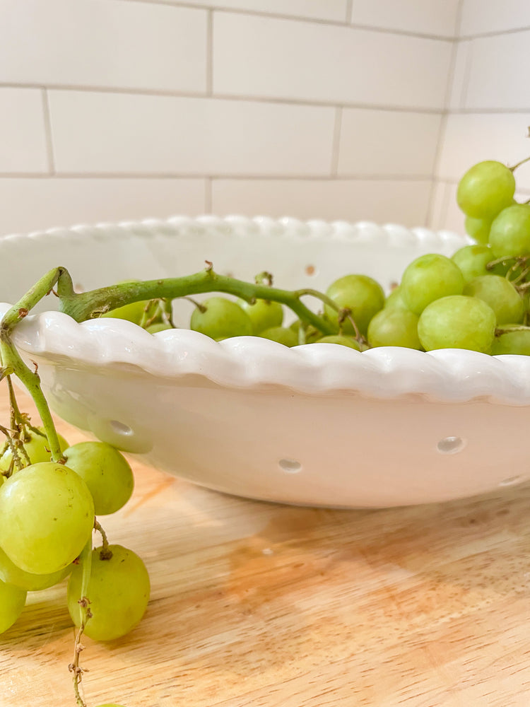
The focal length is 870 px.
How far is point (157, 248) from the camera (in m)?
0.31
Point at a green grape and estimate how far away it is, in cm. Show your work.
Position in the image: (111, 593)
Endpoints: (95, 639), (126, 549)
Size in the image = √((126 - 95)² + (639 - 549)²) = 95 px
Real size ≈ 2.4 cm
Distance = focal length × real size / size in the image = 870 × 2.4 / 95 = 22.0 cm
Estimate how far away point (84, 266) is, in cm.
29.7
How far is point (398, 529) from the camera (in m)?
0.25
